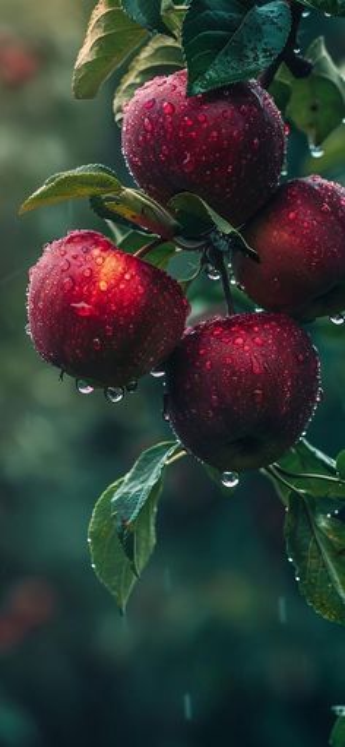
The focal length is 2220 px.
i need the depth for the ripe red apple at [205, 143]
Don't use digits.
one hundred centimetres

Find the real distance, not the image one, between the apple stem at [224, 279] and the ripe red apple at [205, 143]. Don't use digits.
seven centimetres

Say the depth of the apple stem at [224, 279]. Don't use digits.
one hundred five centimetres

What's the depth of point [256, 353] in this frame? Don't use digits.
one hundred three centimetres

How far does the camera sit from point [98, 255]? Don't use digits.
one hundred two centimetres

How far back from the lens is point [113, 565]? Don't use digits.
one hundred eighteen centimetres

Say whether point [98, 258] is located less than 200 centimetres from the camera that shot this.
yes

